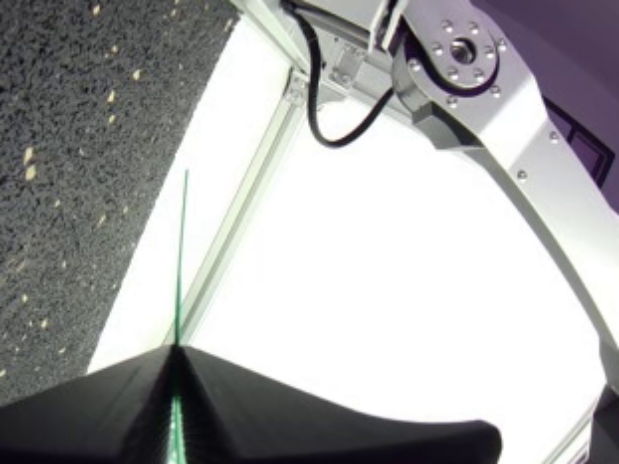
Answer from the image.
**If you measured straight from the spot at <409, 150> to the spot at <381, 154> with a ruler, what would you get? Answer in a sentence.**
The estimated distance from the spot at <381, 154> to the spot at <409, 150> is 4.2 centimeters.

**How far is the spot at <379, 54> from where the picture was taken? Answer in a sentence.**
The spot at <379, 54> has a depth from the camera of 56.7 centimeters.

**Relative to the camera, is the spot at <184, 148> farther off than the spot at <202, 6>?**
yes

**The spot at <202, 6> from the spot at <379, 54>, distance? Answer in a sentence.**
A straight line from the spot at <202, 6> to the spot at <379, 54> would be 41.3 centimeters long.

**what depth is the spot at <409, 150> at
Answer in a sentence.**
The distance between the lens and the spot at <409, 150> is 64.0 centimeters.

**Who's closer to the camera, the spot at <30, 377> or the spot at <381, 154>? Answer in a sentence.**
Weighing the spot at <30, 377> against the spot at <381, 154> for camera distance, the nearer is the spot at <30, 377>.

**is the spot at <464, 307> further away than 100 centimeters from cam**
no

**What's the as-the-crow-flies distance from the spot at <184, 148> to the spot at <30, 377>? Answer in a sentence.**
The actual distance between the spot at <184, 148> and the spot at <30, 377> is close to 19.3 centimeters.

